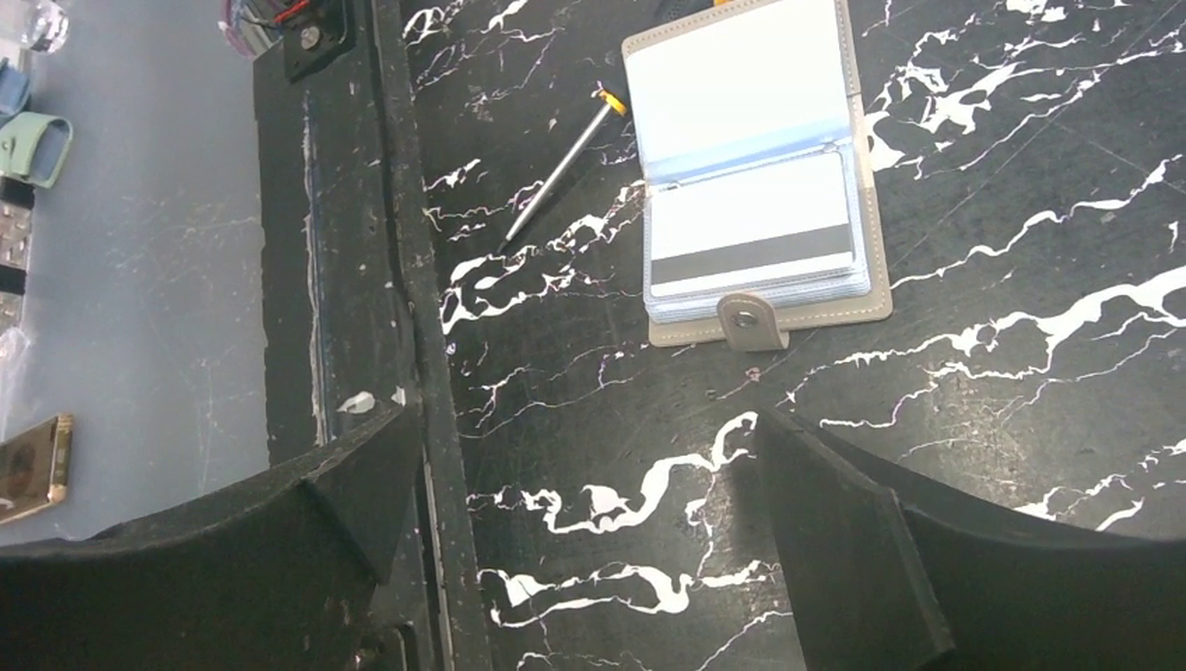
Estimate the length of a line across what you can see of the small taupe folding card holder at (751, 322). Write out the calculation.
Physical span: about 10.0 cm
Opposite edges: (647, 186), (868, 162)
Span in pixels = sqrt((868 - 647)^2 + (186 - 162)^2) = 222 px
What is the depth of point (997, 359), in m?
0.22
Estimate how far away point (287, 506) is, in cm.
8.6
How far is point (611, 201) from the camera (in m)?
0.32
